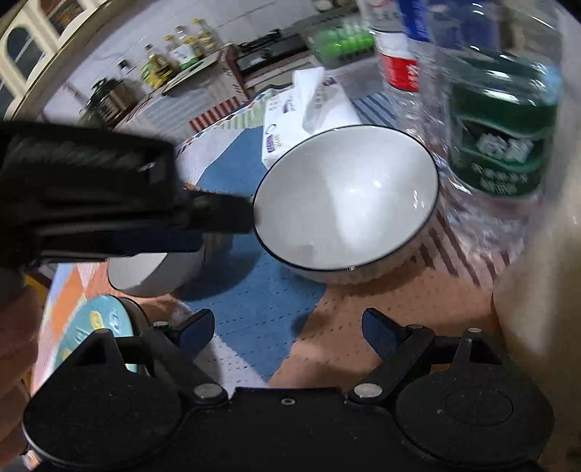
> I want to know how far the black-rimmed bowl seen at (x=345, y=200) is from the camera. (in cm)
As far as I can tell, the black-rimmed bowl seen at (x=345, y=200) is 19.4 centimetres from the camera.
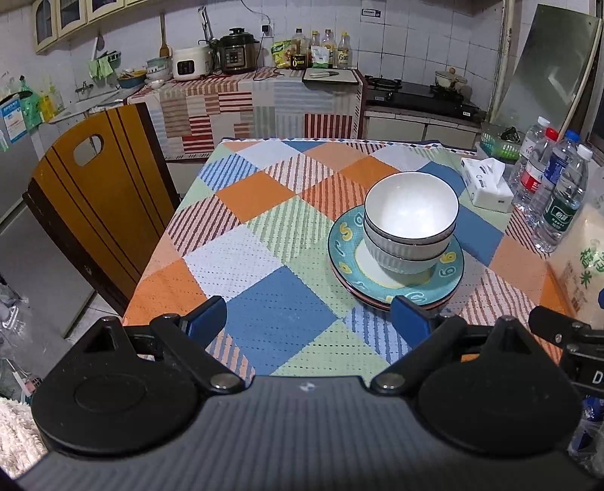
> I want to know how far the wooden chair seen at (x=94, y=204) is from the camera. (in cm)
As far as I can tell, the wooden chair seen at (x=94, y=204) is 48.3 centimetres from the camera.
